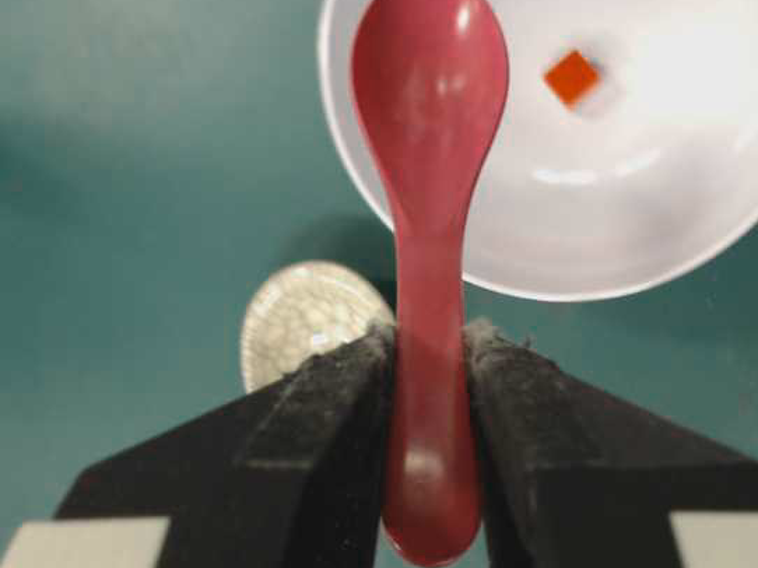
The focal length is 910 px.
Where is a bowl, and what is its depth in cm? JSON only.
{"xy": [727, 206], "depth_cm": 27.4}
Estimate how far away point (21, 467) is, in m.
0.398
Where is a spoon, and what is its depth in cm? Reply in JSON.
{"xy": [427, 178], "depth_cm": 16.6}
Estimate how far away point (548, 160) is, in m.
0.328
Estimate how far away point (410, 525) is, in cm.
15.1
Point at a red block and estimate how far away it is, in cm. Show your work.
Pixel: (572, 74)
Endpoints: (555, 94), (588, 61)
Apparent span = sqrt((588 - 555)^2 + (94 - 61)^2) = 47 px
Real span ≈ 1.5 cm
Distance from the camera = focal length * real span / apparent span = 910 * 1.5 / 47 = 29.0 cm
